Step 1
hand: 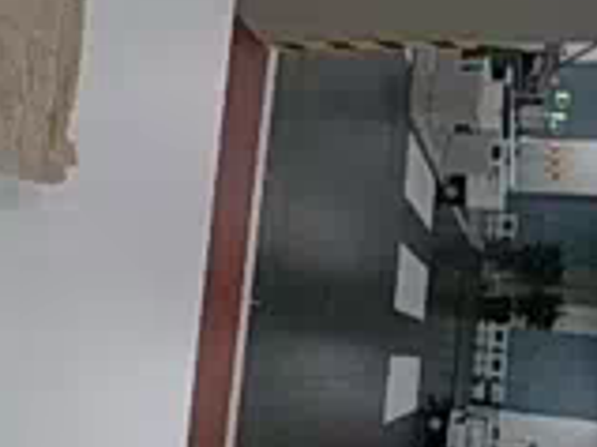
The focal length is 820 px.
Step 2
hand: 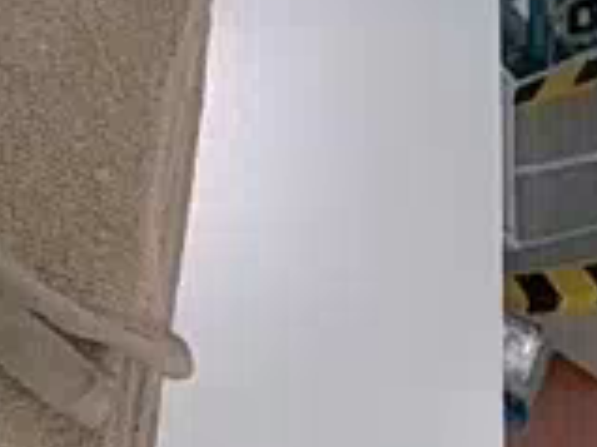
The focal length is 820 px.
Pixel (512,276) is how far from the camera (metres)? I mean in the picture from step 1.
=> Roughly 11.55 m.
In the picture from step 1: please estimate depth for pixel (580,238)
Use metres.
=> Somewhere near 11.31 m.
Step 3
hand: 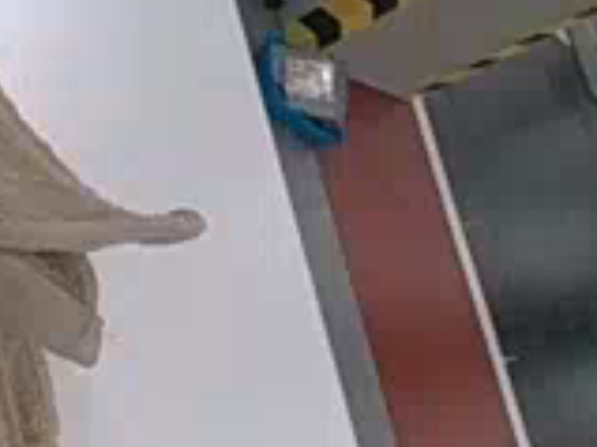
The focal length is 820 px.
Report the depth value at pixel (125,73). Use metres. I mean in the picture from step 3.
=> Somewhere near 0.42 m.
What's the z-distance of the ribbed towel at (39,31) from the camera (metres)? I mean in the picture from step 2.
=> Roughly 0.24 m.
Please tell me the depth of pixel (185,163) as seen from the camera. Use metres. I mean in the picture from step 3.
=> That's 0.44 m.
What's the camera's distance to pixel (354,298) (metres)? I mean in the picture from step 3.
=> About 2.31 m from the camera.
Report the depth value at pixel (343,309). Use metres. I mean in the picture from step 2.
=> About 0.35 m from the camera.
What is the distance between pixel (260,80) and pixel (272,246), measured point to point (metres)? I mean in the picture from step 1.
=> Around 0.76 m.
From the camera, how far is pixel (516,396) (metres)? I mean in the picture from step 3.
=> Somewhere near 3.00 m.
